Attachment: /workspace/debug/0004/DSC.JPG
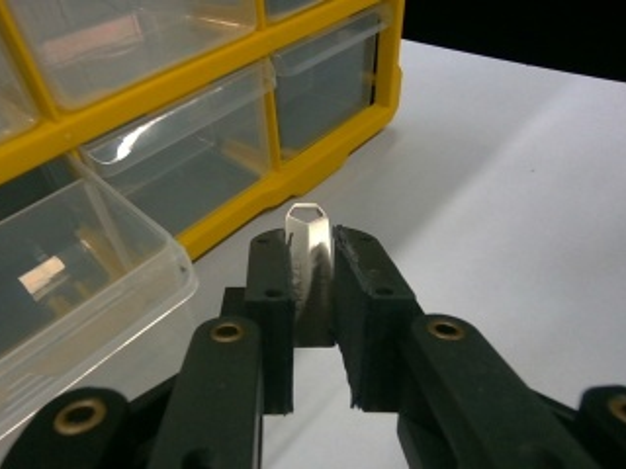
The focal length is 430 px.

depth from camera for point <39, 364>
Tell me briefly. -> 110 mm, roughly.
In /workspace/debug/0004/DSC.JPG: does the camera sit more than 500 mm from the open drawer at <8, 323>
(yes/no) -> No
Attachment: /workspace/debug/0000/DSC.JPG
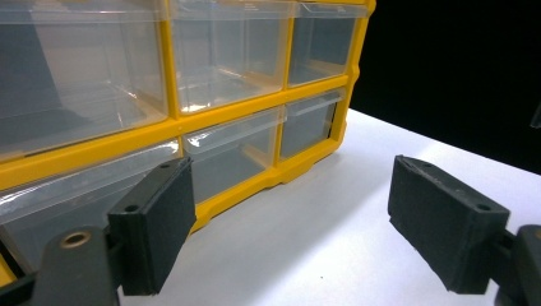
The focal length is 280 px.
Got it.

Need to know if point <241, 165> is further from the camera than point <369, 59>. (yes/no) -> No
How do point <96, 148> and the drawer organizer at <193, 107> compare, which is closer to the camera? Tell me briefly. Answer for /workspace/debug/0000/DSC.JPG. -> Point <96, 148> is nearer the lens.
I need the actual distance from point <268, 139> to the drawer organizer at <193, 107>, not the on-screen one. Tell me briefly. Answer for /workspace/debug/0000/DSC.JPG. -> Close to 103 mm.
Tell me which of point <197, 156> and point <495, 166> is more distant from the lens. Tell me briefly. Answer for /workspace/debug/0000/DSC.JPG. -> point <495, 166>
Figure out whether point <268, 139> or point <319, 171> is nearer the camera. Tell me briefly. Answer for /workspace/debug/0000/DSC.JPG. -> Point <268, 139> is in front.
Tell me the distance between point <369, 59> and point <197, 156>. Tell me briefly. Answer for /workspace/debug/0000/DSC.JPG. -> I get 973 mm.
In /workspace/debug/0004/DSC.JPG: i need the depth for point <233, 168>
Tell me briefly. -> Its depth is about 265 mm.
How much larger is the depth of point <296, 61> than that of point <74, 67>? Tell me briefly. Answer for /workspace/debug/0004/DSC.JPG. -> Something like 82 mm.
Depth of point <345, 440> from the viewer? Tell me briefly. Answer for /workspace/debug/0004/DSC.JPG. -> I'd estimate 191 mm.
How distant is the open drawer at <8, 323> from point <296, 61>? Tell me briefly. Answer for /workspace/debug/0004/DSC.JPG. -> roughly 207 mm
